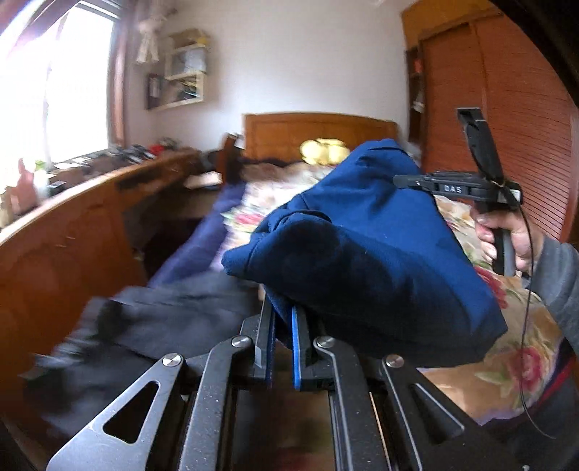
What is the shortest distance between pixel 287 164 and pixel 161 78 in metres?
1.393

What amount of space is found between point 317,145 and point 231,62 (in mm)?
1122

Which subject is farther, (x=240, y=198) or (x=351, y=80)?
(x=351, y=80)

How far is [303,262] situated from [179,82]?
2064 millimetres

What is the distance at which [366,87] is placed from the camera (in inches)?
62.49

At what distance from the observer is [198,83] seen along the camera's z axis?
139.8 centimetres

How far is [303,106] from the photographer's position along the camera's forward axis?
1.698m

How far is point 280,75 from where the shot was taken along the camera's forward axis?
1552 millimetres

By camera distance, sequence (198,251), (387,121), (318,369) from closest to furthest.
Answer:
(318,369), (198,251), (387,121)

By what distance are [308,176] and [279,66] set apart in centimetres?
112.7

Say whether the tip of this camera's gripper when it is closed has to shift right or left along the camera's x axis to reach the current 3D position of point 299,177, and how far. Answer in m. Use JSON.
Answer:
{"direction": "right", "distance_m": 0.102}

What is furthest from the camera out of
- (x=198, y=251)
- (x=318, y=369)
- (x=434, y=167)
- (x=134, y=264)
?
(x=434, y=167)

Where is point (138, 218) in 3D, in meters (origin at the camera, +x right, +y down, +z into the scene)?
(-0.831, -0.149, 1.085)

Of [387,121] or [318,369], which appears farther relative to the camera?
[387,121]

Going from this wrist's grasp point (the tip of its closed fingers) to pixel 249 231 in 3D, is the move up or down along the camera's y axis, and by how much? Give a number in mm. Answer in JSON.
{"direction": "up", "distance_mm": 80}

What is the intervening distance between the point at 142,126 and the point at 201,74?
25.68 inches

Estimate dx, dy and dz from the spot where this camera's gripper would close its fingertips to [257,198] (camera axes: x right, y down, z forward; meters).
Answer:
(-0.126, -0.259, 0.942)

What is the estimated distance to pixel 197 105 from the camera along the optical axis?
162.9 cm

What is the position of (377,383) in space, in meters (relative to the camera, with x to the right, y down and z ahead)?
(0.036, 0.052, 0.068)

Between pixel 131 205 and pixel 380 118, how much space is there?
210.2 centimetres

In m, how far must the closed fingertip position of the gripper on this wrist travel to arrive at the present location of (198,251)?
0.531

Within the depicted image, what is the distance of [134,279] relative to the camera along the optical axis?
93.5 centimetres

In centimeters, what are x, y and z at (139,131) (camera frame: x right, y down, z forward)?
(-117.4, -92.1, 137.8)

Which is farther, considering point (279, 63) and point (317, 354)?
point (279, 63)

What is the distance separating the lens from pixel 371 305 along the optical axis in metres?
0.119

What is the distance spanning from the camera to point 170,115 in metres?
1.640

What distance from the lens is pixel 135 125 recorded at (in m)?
1.310
